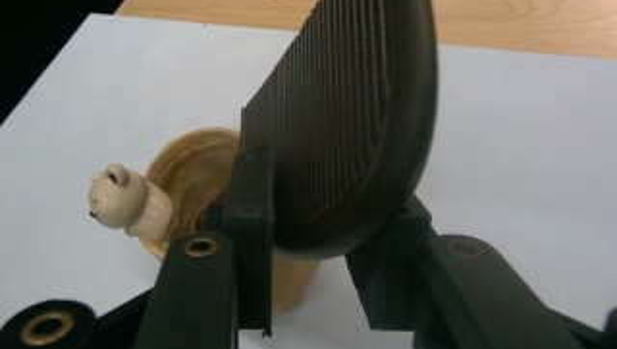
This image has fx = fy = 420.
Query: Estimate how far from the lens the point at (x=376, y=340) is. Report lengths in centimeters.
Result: 20 cm
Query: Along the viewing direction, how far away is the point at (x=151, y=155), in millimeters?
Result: 321 mm
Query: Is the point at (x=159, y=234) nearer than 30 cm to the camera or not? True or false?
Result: true
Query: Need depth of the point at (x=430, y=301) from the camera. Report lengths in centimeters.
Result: 7 cm
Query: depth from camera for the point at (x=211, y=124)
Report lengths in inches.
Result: 12 in
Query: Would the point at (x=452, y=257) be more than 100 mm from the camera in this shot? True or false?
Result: false
